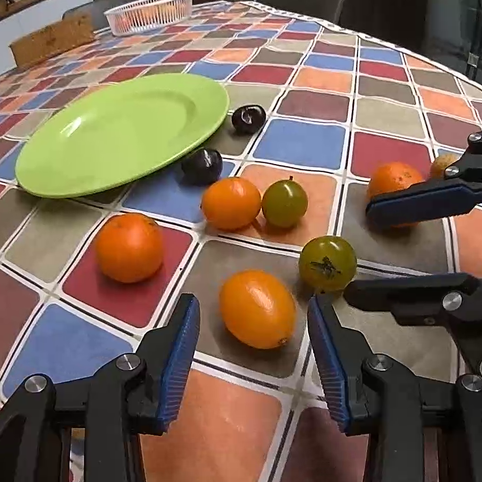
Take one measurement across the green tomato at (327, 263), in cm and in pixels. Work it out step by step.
Physical size ≈ 2.8 cm
Endpoints: (298, 263), (356, 263)
Size in the image = 356 - 298 = 58 px
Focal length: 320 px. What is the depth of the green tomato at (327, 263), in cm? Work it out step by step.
Depth = focal length · physical size / size in the image = 320 · 2.8 / 58 = 15.4 cm
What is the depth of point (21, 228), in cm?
20.8
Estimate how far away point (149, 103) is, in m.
0.322
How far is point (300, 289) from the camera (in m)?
0.160
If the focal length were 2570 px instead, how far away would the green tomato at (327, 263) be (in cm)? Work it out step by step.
Depth = focal length · physical size / size in the image = 2570 · 2.8 / 58 = 124.1 cm
